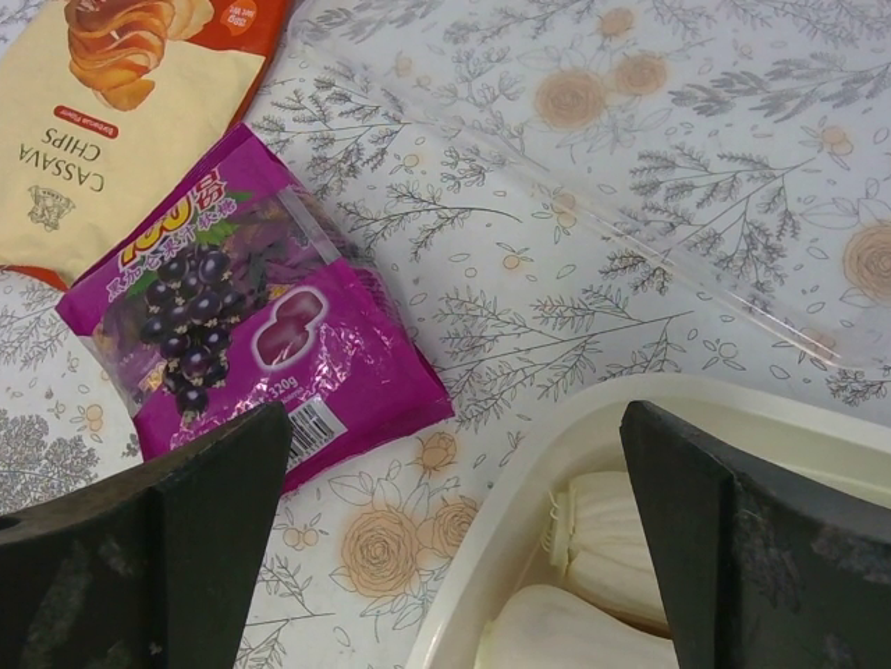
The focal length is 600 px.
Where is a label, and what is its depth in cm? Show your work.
Position in the image: (319, 428)
Edge pixels: (294, 411), (320, 449)
Size in pixels = sqrt((320 - 294)**2 + (449 - 411)**2) = 46 px
Physical size ~ 2.0 cm
Distance from the camera = focal length * physical size / size in pixels = 600 * 2.0 / 46 = 26.1 cm
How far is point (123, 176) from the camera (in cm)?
37.8
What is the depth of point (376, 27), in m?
0.385
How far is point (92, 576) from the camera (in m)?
0.072
